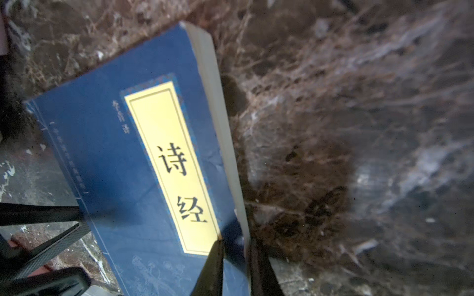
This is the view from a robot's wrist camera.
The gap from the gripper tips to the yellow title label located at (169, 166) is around 6 centimeters.
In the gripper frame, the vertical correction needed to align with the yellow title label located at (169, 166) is 4 centimeters up.
